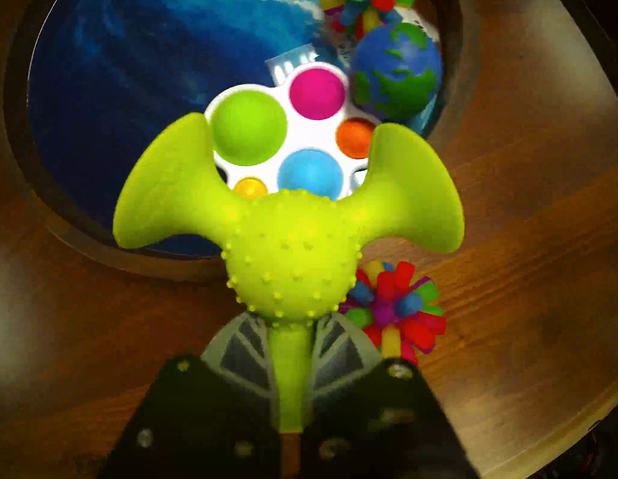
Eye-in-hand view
far object the surface at (177,266) vs the surface at (480,270): the surface at (480,270)
camera-to-toy at pixel (283,260) distance: 95 mm
direct distance the surface at (64,410)–the toy at pixel (283,260): 305 mm
